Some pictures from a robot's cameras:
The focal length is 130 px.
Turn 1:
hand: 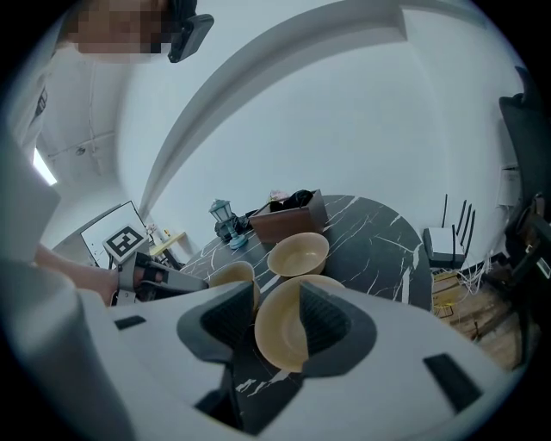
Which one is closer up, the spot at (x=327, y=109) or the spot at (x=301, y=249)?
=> The spot at (x=301, y=249)
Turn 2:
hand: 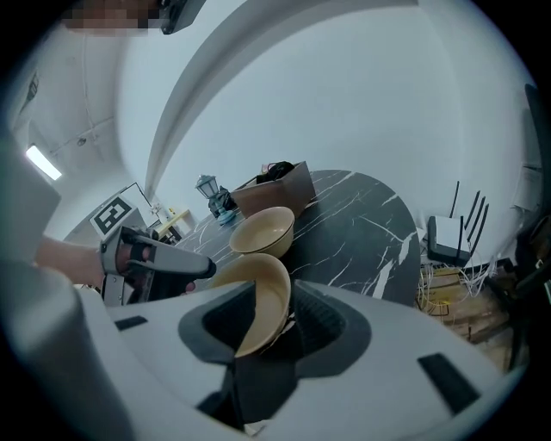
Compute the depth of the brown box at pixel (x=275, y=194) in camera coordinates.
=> 28 cm
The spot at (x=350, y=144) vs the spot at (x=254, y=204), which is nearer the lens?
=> The spot at (x=254, y=204)
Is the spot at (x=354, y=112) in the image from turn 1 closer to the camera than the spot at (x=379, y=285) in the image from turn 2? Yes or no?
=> No
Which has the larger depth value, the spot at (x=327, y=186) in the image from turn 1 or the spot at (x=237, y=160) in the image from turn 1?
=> The spot at (x=237, y=160) in the image from turn 1
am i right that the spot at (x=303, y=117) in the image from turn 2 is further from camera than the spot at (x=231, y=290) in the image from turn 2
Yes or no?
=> Yes
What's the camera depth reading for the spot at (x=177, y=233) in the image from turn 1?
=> 151 cm
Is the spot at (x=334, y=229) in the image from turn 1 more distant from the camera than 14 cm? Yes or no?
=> Yes
